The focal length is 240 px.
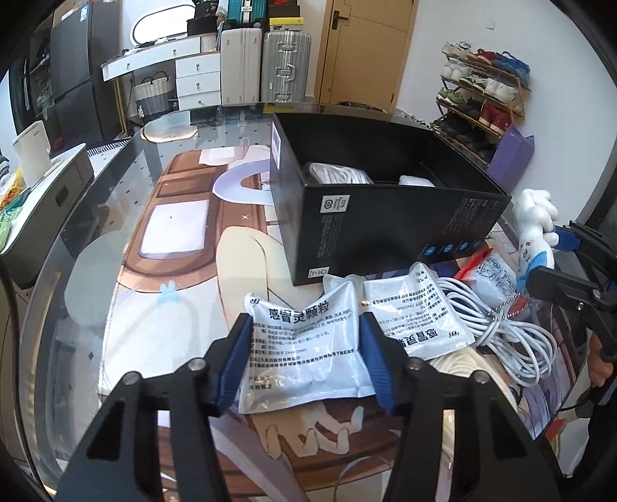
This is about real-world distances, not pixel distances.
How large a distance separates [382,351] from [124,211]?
248mm

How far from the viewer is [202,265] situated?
152mm

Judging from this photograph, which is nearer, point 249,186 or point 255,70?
point 249,186

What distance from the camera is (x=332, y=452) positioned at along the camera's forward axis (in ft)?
0.287

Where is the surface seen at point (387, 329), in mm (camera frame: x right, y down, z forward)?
(45, 40, 122)

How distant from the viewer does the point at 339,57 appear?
1652 millimetres

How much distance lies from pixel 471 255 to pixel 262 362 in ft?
0.681

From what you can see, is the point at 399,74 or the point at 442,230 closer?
the point at 442,230

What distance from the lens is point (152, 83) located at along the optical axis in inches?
44.81

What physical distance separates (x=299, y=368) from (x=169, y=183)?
0.221m

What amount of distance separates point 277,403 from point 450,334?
0.103 meters

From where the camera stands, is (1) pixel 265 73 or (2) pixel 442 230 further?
(1) pixel 265 73

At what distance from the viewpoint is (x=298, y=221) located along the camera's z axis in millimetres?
114

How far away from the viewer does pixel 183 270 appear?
0.147 meters

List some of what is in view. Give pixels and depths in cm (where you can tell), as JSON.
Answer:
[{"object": "coiled white cable", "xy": [513, 336]}, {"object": "silver medicine sachet", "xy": [304, 347], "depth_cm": 11.4}, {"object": "glass table", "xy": [96, 216]}, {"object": "black box", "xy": [385, 228], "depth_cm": 12.8}]

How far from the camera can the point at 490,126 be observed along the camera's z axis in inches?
37.90

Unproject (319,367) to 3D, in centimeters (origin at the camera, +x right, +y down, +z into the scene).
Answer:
(0.6, 5.5, 10.9)

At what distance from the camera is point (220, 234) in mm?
172
